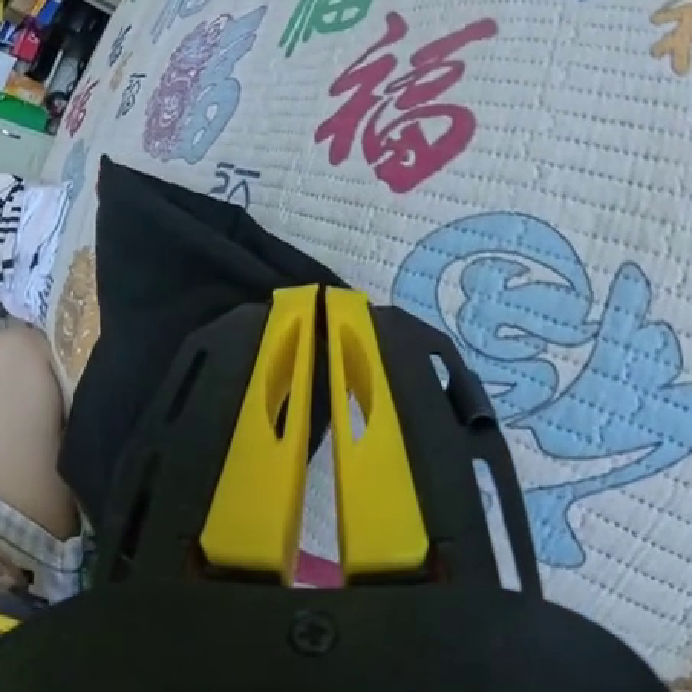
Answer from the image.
What's the length of the vector from the spot at pixel (420, 144) to the spot at pixel (101, 97) (meters)? Format: JSON Answer: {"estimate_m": 0.60}
What's the depth to the spot at pixel (300, 173) (meters)? Format: JSON Answer: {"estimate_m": 0.27}
Quick one: depth of the spot at pixel (447, 124) (meters)? Format: JSON Answer: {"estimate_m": 0.21}
distance camera the spot at pixel (562, 207)
(Unit: meters) Format: JSON Answer: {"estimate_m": 0.17}
Which sits in front relative to the camera, the spot at pixel (101, 97) or the spot at pixel (512, 179)? Format: JSON Answer: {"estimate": "spot at pixel (512, 179)"}
